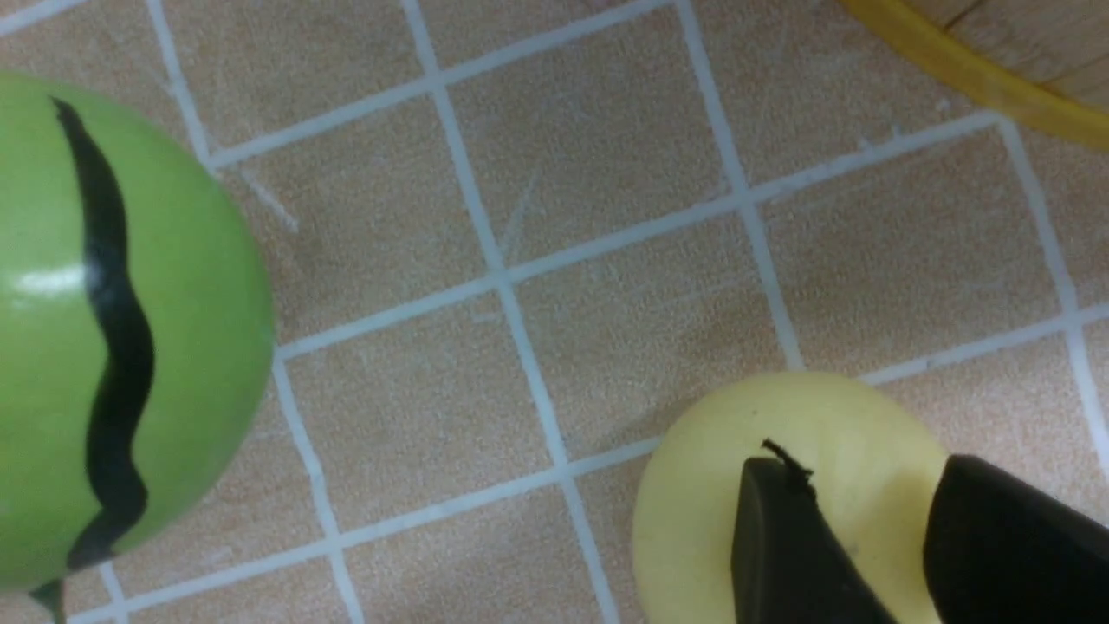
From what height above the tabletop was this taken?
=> approximately 149 mm
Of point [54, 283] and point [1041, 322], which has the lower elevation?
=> point [1041, 322]
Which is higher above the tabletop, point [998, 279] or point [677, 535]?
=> point [677, 535]
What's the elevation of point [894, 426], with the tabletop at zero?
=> approximately 24 mm
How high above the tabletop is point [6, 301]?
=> approximately 65 mm
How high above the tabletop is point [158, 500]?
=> approximately 46 mm
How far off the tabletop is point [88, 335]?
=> approximately 60 mm
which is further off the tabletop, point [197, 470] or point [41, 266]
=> point [41, 266]
